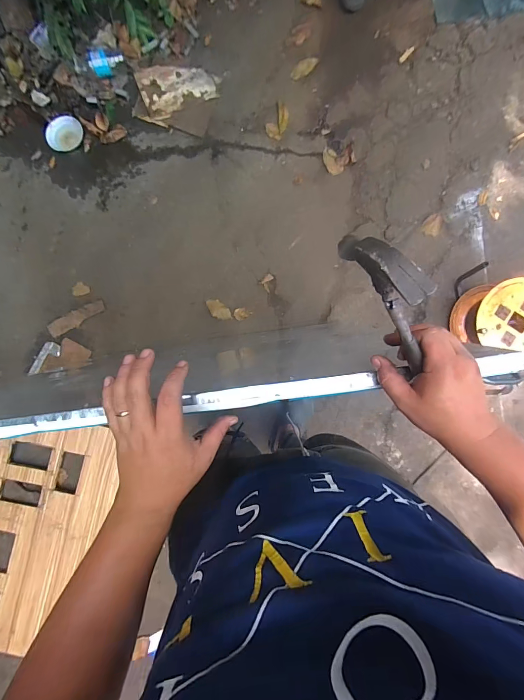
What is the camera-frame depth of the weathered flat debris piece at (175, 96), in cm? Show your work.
Edge pixels: (138, 97), (218, 96)
Actual span across the line of sight ≈ 32.3 cm
Apparent span = √((218 − 138)² + (97 − 96)²) = 80 px
Focal length ≈ 330 px
Distance = focal length × actual span / apparent span = 330 × 32.3 / 80 = 133.2 cm
